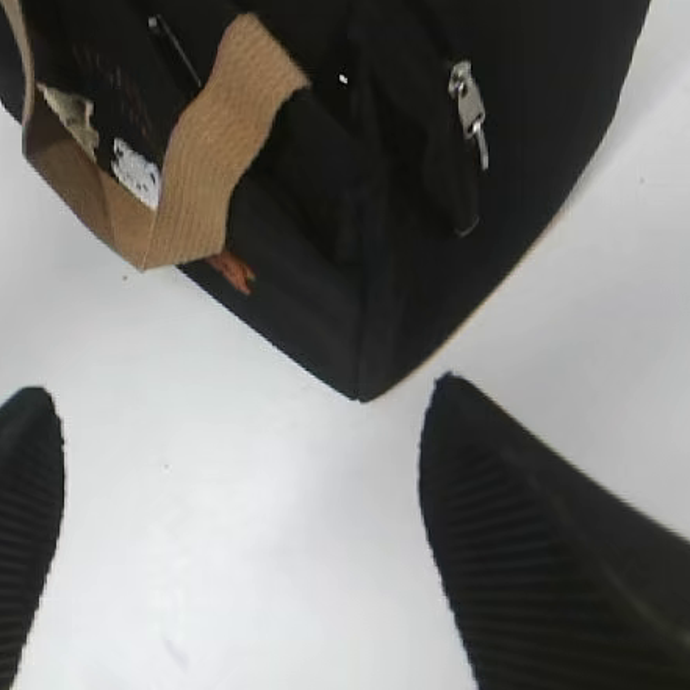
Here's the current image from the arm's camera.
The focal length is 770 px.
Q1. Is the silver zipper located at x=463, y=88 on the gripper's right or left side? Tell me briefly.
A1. Hmm, right.

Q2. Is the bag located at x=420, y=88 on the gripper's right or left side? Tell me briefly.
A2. Hmm, right.

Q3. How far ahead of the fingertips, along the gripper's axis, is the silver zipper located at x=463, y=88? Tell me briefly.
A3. The silver zipper located at x=463, y=88 is 12.1 cm ahead.

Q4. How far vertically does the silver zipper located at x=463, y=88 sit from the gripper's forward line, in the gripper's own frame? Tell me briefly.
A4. A correction of 3.4 cm up.

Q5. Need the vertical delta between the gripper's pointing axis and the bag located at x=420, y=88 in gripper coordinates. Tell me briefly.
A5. Move 3.5 cm up.

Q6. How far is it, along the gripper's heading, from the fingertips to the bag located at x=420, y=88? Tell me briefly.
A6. Around 11.5 cm to go.

